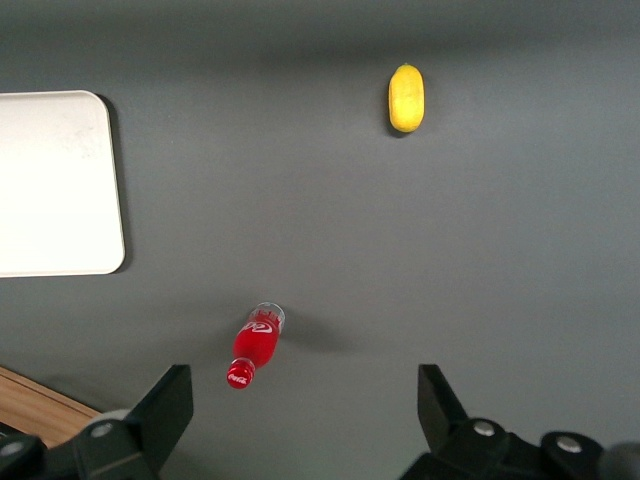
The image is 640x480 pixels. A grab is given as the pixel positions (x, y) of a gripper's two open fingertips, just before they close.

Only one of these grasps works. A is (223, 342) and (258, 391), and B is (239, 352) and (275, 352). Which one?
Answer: A

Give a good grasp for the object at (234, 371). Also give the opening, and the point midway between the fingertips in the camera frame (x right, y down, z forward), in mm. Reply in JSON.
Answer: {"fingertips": [[224, 357], [264, 373]], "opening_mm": 50, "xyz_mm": [-95, 148, 454]}

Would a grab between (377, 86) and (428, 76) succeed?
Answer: Yes

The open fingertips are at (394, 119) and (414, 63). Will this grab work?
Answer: No

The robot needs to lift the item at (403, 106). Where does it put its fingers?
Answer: [[380, 101], [426, 98]]

